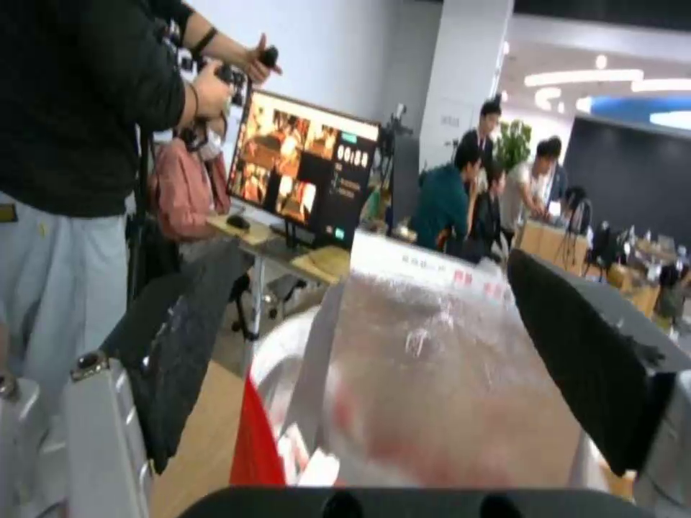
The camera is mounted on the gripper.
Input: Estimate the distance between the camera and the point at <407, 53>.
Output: 5.16 m
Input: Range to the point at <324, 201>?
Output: 1.39 m
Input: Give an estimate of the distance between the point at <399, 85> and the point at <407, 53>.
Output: 0.35 m
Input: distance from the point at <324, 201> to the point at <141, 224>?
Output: 0.64 m
